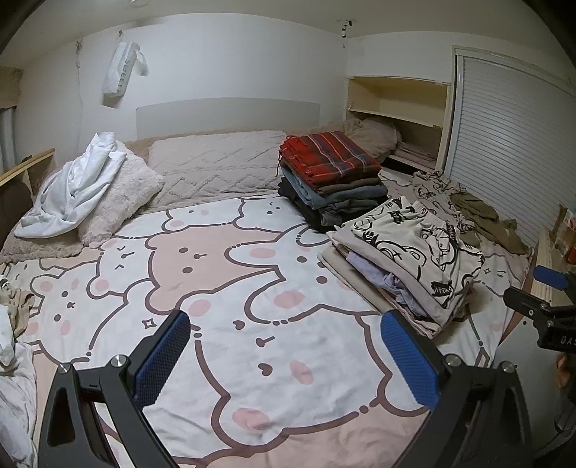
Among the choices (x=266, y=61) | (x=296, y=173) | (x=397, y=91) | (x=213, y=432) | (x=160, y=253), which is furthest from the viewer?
(x=397, y=91)

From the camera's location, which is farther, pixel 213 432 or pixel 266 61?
pixel 266 61

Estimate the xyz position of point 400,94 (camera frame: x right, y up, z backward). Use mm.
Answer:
(854, 1070, -1345)

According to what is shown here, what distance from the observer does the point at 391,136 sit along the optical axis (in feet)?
4.280

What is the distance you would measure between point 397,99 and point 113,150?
181.9 cm

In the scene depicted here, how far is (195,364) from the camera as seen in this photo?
289 mm

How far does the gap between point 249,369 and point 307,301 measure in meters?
0.178

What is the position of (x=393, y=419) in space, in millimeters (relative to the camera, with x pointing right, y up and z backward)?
(146, -250, -209)

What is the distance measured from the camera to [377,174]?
665mm

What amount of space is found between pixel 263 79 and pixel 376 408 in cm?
150.1

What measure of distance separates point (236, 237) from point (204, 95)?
941 mm

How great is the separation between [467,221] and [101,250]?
1.253 metres

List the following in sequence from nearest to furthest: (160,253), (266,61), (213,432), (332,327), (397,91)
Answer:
(213,432), (332,327), (160,253), (266,61), (397,91)

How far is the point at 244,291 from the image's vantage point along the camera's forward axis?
44.4 centimetres

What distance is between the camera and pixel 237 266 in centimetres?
51.4

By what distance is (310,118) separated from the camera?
1.402 meters

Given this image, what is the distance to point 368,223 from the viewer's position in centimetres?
47.7

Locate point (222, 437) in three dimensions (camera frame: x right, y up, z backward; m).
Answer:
(-0.082, -0.255, -0.193)

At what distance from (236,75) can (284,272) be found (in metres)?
1.173

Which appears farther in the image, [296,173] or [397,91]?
[397,91]

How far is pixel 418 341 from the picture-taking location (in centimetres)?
7.6

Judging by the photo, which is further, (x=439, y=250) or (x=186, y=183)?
(x=186, y=183)

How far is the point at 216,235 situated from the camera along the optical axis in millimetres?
620
